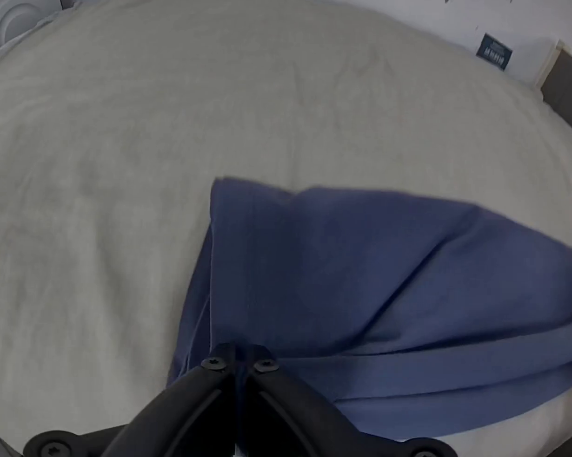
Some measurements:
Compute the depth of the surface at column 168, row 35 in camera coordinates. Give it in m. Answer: Roughly 0.297 meters
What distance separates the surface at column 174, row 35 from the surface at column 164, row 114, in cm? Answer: Roughly 22.1 centimeters
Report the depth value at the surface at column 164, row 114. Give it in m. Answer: Roughly 0.196 meters
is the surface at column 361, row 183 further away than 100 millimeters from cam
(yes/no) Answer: Yes
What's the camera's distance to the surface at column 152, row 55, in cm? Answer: Roughly 25.4 centimeters
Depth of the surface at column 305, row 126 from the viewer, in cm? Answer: Roughly 21.2 centimeters
